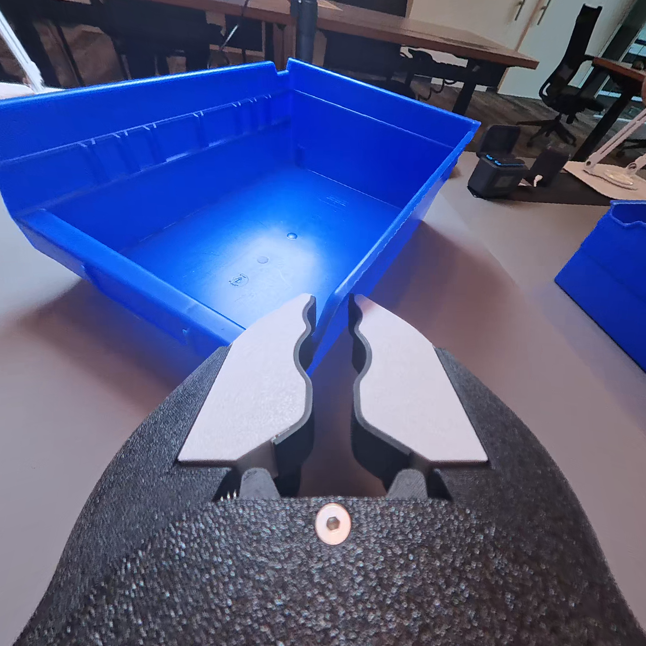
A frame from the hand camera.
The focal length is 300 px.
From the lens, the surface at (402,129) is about 291 mm away.
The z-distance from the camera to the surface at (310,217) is 306 mm.
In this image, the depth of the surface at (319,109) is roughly 319 mm.
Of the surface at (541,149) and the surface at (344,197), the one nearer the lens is the surface at (344,197).
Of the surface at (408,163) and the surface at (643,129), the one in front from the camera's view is the surface at (408,163).
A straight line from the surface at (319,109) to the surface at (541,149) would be 3715 mm long.
